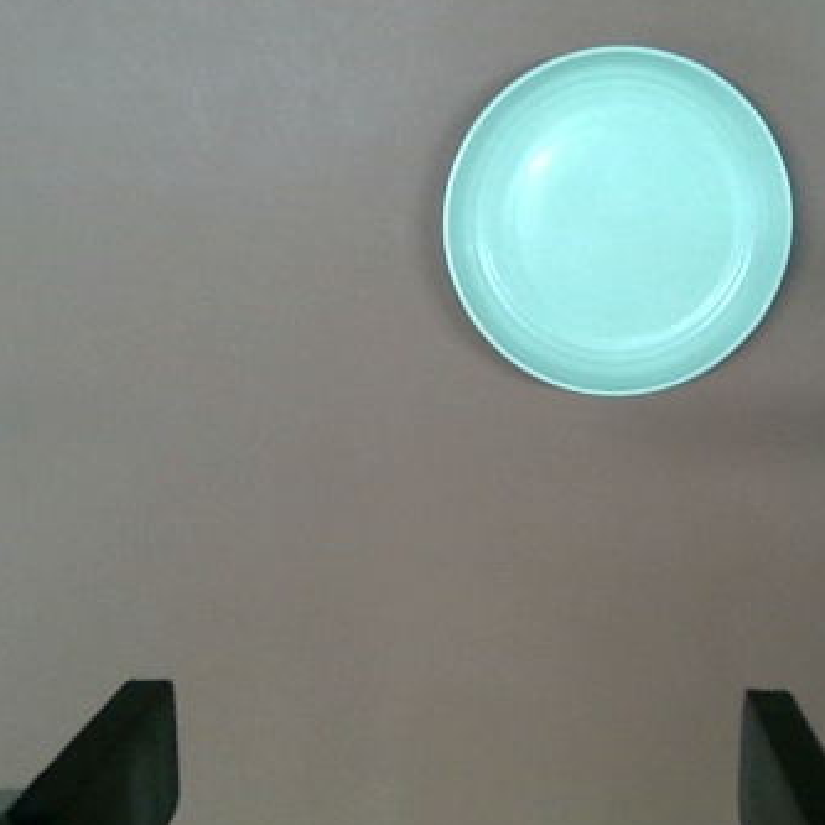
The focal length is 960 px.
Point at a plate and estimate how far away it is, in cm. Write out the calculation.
Location: (620, 201)
Endpoints: (444, 221), (791, 221)
Size in the image = 791 - 444 = 347 px
True size ≈ 20.0 cm
Distance from the camera = focal length · true size / size in the image = 960 · 20.0 / 347 = 55.3 cm
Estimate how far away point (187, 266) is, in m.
0.598
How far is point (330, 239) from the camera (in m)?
0.589
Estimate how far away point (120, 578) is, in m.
0.651
